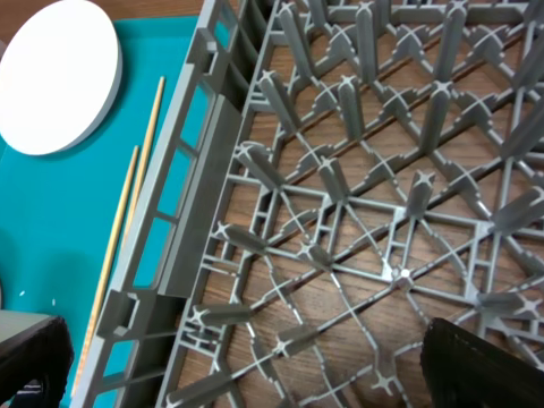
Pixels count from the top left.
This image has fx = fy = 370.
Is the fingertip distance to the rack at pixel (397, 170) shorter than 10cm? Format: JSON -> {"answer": false}
